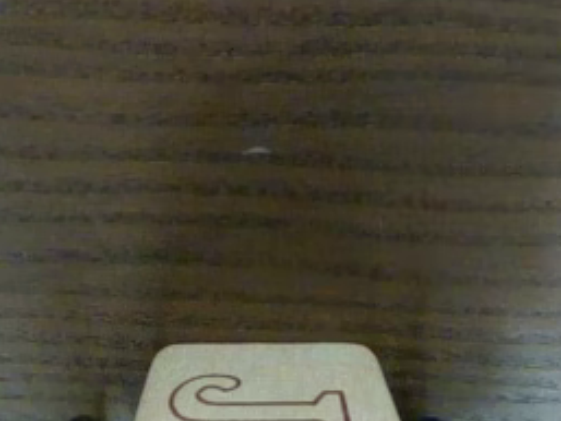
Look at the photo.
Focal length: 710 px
> camera to the point at (x=199, y=371) distance pls
(A) 0.061 m
(B) 0.086 m
(B)
> Is the point at (x=140, y=179) more than 0.2 m from where the picture was taken?
(A) Yes
(B) No
(B)
> What's the range from the camera to the point at (x=529, y=234)?
(A) 0.185 m
(B) 0.130 m
(C) 0.263 m
(D) 0.092 m
(D)
> camera to the point at (x=134, y=49) distance pls
(A) 0.052 m
(B) 0.084 m
(C) 0.032 m
(D) 0.020 m
(B)
> Please tell me the depth of the point at (x=520, y=153) as seen from the camera.
(A) 0.089 m
(B) 0.057 m
(C) 0.023 m
(D) 0.036 m
(A)
> The point at (x=376, y=212) — depth?
(A) 0.090 m
(B) 0.034 m
(C) 0.056 m
(D) 0.021 m
(A)
> Checking: how far is the point at (x=319, y=73) from my camera right now?
(A) 0.291 m
(B) 0.086 m
(C) 0.159 m
(B)
